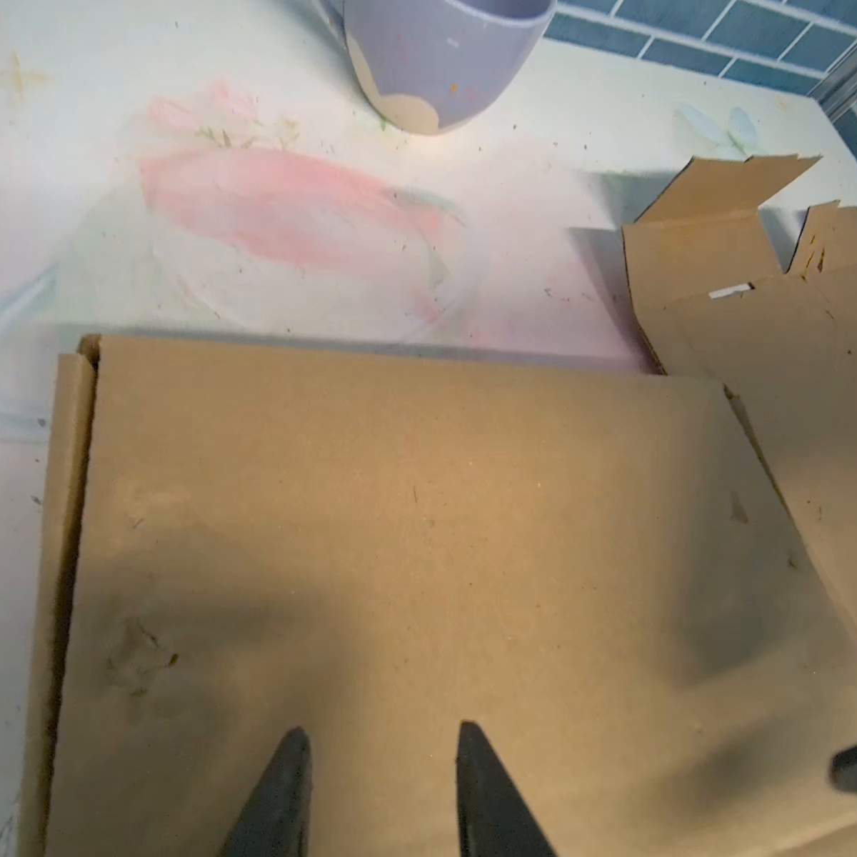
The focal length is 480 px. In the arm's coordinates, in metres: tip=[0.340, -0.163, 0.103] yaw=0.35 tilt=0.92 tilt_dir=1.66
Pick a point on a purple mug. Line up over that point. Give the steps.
Purple mug: at (438, 55)
Spot straight below the gripper: (330, 734)
Error right in the image ≈ 0.047 m
Error up in the image ≈ 0.296 m
Image right, in the arm's axes = (cos(yaw), sin(yaw)) = (cos(0.35), sin(0.35)) = (0.939, 0.343)
Image up, in the arm's axes = (-sin(yaw), cos(yaw)) = (-0.343, 0.939)
Move = error right * image right + error up * image up = 0.047 * (0.939, 0.343) + 0.296 * (-0.343, 0.939) = (-0.057, 0.294) m
Goal = tip + move = (0.340, -0.163) + (-0.057, 0.294) = (0.283, 0.131) m
Length of the move = sqrt((-0.057)^2 + 0.294^2) = 0.299 m
Lined up before moving (within 0.02 m)? 0.299 >= 0.02, so no
